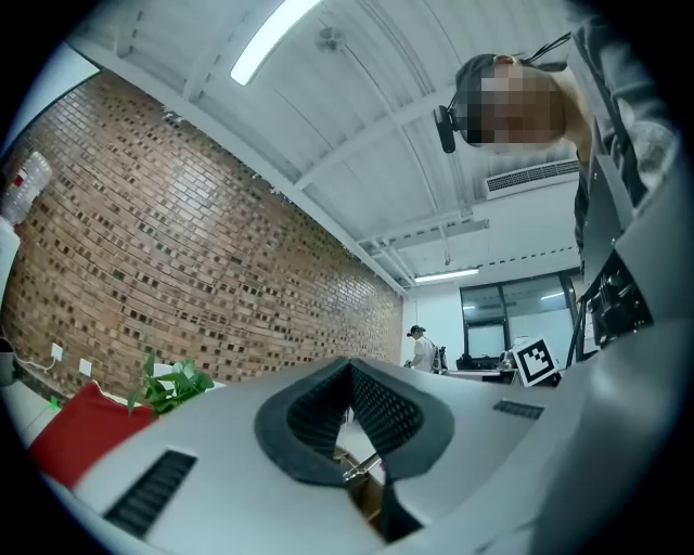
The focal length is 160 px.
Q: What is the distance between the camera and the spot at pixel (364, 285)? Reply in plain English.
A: I'd estimate 3.34 m.
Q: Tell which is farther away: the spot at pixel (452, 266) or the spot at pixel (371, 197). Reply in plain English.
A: The spot at pixel (452, 266) lies farther out.
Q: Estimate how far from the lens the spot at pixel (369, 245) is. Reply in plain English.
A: It's roughly 3.79 m from the lens.
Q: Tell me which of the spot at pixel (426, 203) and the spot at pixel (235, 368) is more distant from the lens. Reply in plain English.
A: The spot at pixel (426, 203) is further away.
